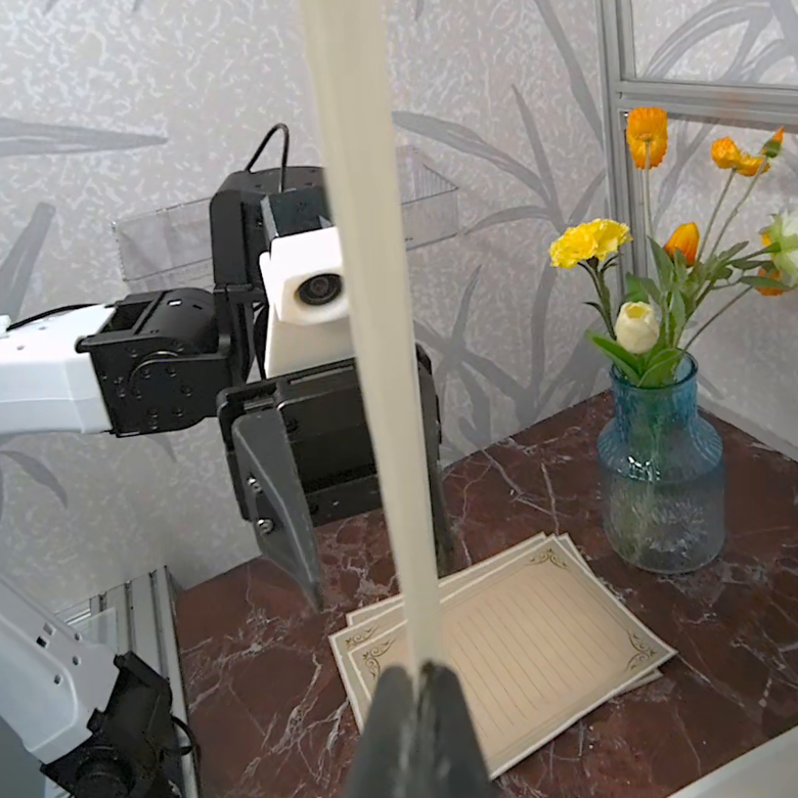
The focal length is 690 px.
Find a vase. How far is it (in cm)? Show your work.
Position in the image: (663, 482)
Edge pixels: (654, 387), (670, 573)
Size in the image = sqrt((670 - 654)**2 + (573 - 387)**2) = 187 px
True size ~ 18.8 cm
Depth = focal length * true size / size in the image = 690 * 18.8 / 187 = 69.4 cm
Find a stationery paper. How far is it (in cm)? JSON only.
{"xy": [547, 648], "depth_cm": 65.2}
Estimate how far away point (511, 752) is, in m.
0.573
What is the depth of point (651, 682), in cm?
60.4
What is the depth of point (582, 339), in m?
1.036
